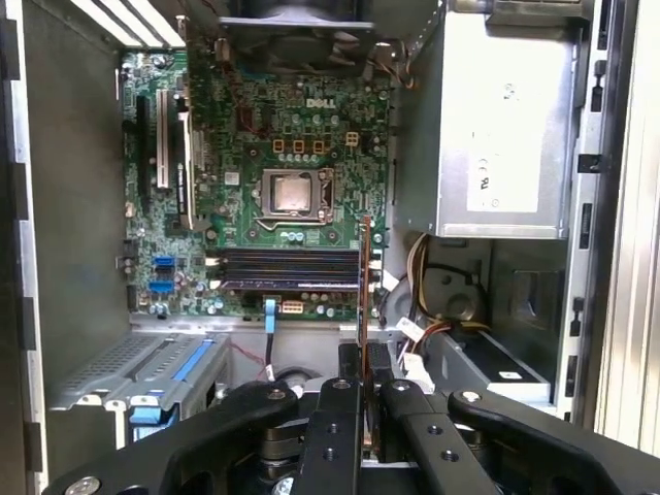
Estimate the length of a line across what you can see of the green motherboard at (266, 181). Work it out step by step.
Physical span ~ 24.3 cm
Edge pixels: (125, 178), (386, 184)
Span in pixels = sqrt((386 - 125)**2 + (184 - 178)**2) = 261 px
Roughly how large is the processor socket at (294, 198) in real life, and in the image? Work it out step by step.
Physical span ~ 7.3 cm
Edge pixels: (255, 199), (333, 198)
Span in pixels = sqrt((333 - 255)**2 + (199 - 198)**2) = 78 px
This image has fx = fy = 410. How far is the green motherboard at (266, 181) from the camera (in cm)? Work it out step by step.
Distance from the camera = focal length * physical span / span in pixels = 410 * 24.3 / 261 = 38.2 cm
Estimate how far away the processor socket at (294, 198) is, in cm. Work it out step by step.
Distance from the camera = focal length * physical span / span in pixels = 410 * 7.3 / 78 = 38.4 cm
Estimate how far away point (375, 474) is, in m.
0.084
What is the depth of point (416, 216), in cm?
30.1
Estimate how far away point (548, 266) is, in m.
0.267
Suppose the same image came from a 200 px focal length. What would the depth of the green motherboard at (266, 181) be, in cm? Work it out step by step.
Distance from the camera = focal length * physical span / span in pixels = 200 * 24.3 / 261 = 18.6 cm
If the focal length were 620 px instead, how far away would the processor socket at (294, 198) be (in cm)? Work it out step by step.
Distance from the camera = focal length * physical span / span in pixels = 620 * 7.3 / 78 = 58.0 cm
